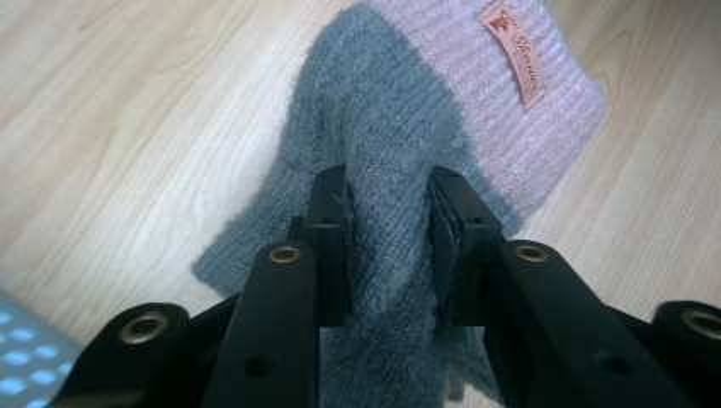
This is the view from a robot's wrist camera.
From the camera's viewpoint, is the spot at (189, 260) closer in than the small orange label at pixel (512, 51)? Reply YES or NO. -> NO
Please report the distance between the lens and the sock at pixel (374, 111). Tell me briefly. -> 106 mm, roughly.
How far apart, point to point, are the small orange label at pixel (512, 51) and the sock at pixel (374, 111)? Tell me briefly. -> approx 66 mm
